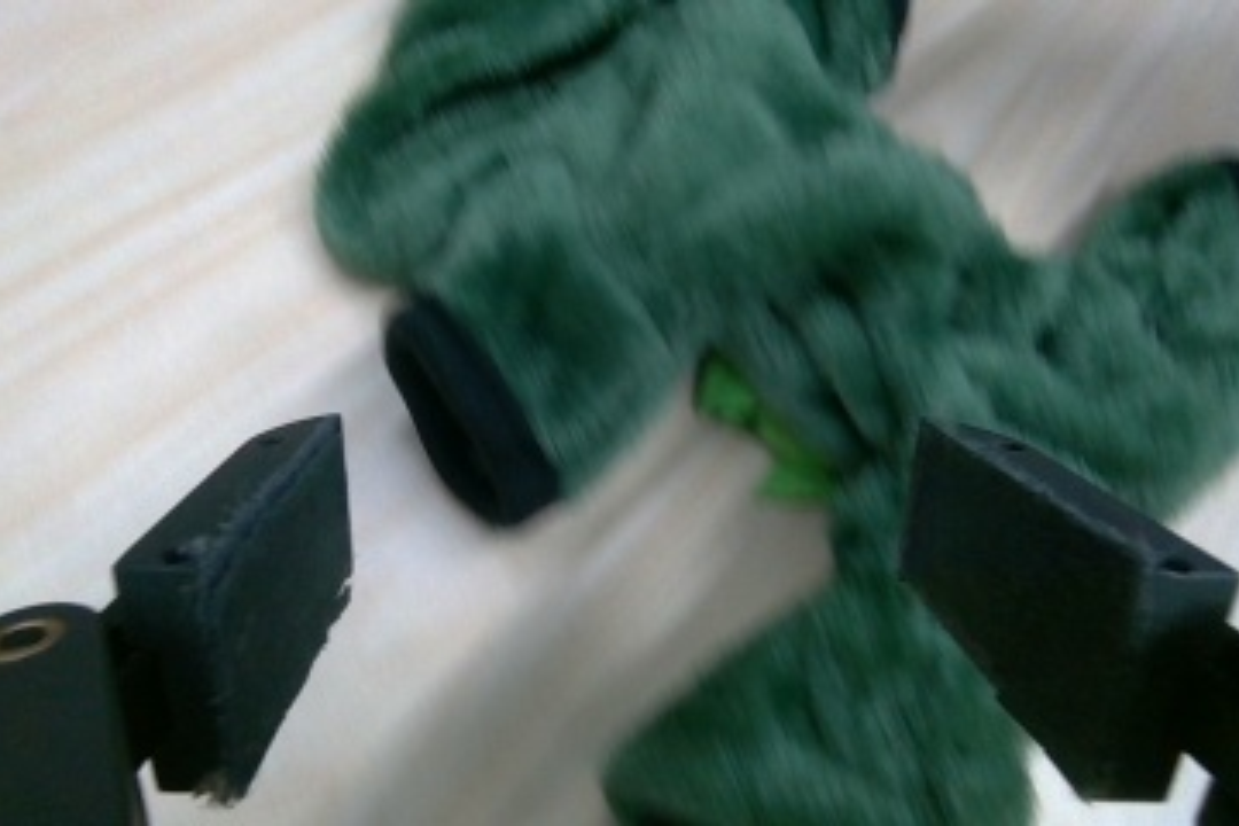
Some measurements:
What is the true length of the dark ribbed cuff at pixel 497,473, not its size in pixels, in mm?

close to 47 millimeters

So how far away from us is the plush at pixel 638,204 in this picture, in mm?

160 millimeters or so.

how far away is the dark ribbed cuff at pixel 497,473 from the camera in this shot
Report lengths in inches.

Close to 5.5 inches.

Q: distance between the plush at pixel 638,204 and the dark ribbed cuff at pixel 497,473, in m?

0.066 meters

